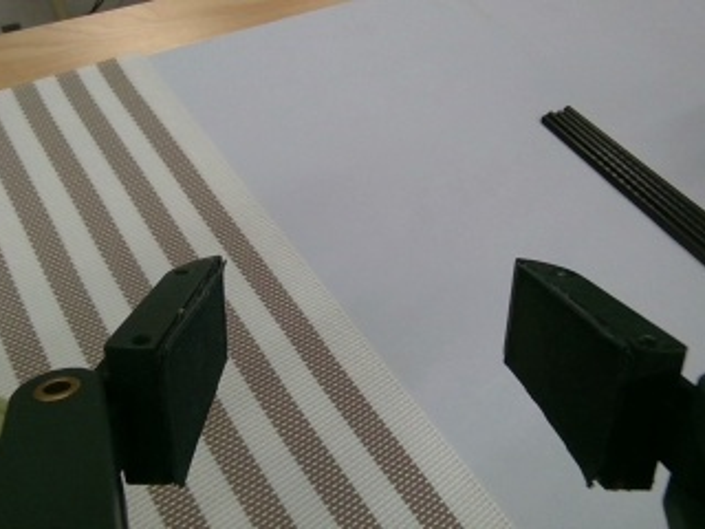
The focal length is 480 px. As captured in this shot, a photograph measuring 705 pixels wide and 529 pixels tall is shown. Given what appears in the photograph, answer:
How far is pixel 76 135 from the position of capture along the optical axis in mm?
232

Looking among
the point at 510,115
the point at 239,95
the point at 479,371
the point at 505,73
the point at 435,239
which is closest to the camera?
the point at 479,371

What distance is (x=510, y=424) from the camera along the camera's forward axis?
0.601ft

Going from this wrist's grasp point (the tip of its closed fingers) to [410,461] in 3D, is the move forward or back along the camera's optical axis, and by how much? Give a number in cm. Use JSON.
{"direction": "forward", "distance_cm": 5.6}

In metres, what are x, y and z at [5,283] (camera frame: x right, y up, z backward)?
(-0.140, -0.008, -0.185)

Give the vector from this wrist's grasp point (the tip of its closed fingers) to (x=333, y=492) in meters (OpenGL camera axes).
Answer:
(-0.010, -0.069, -0.047)

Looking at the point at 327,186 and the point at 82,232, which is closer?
the point at 82,232

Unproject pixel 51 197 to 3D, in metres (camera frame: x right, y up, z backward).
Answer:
(-0.138, 0.031, -0.210)

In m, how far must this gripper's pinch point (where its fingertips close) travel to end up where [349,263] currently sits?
0.10

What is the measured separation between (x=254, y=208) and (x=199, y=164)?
3.9 cm

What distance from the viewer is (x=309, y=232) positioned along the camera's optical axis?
21.9 centimetres

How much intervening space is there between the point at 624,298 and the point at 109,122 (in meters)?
0.27

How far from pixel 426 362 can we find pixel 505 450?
42 mm

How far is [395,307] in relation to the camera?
204 mm

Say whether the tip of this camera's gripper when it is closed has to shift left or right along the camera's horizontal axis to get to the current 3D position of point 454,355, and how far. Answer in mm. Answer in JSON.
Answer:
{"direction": "right", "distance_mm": 38}

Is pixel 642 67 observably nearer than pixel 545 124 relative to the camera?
No

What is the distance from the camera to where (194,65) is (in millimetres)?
273

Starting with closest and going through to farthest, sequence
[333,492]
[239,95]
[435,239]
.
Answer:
[333,492] < [435,239] < [239,95]

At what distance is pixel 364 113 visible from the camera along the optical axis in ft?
0.88

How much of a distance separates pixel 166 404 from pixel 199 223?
0.16m

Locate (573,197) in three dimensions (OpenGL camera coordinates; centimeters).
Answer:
(11.5, 3.5, -25.4)

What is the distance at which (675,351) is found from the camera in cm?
6.8

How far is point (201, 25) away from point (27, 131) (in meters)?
0.14

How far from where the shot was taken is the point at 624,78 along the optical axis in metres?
0.32

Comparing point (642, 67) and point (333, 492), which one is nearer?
point (333, 492)

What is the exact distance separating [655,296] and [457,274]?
93mm

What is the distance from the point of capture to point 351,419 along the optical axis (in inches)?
6.89
